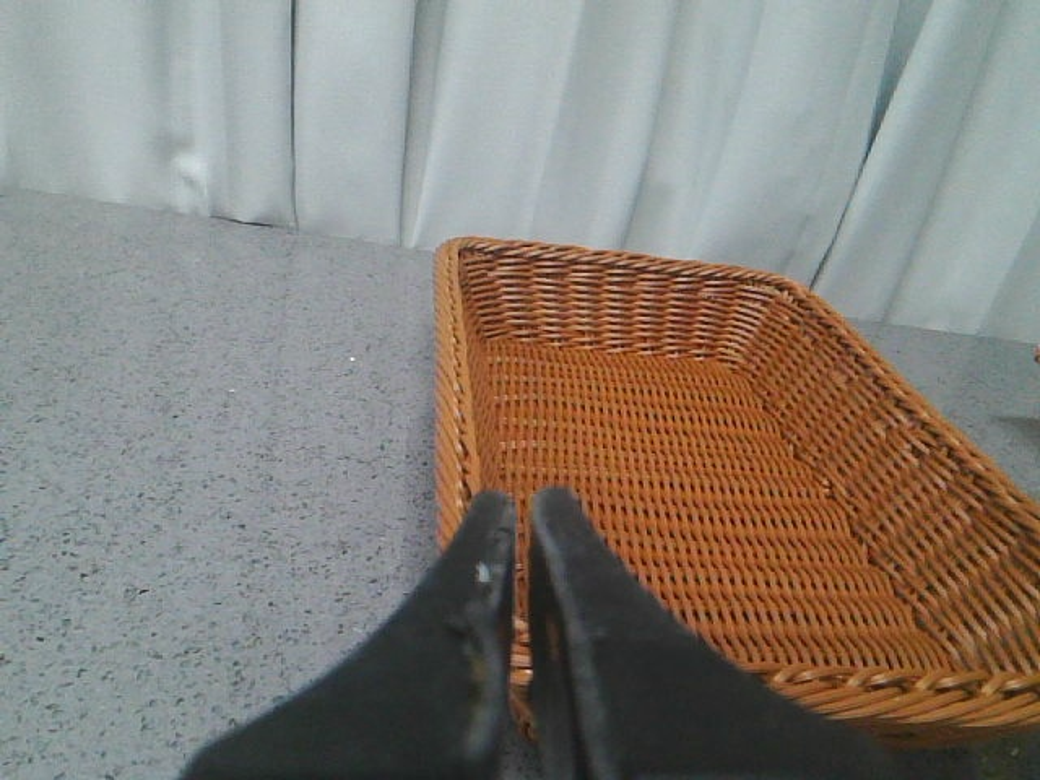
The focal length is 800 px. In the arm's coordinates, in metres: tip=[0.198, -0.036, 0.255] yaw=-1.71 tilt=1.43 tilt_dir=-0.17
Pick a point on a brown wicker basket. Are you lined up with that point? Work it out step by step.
Brown wicker basket: at (774, 483)
Spot straight below the gripper: below the picture
Offset right in the picture ≈ 0.164 m
Offset up in the picture ≈ 0.240 m
Picture right, in the arm's axes = (cos(yaw), sin(yaw)) = (cos(-1.71), sin(-1.71)) = (-0.139, -0.990)
Picture up, in the arm's axes = (-sin(yaw), cos(yaw)) = (0.990, -0.139)
Move = offset right × picture right + offset up × picture up = 0.164 × (-0.139, -0.990) + 0.240 × (0.990, -0.139) = (0.215, -0.196) m
New position = tip + move = (0.198, -0.036) + (0.215, -0.196) = (0.413, -0.232) m
Distance to move = √(0.215² + (-0.196)²) = 0.291 m
Lined up (within 0.02 m)? 0.291 ≥ 0.02, so no
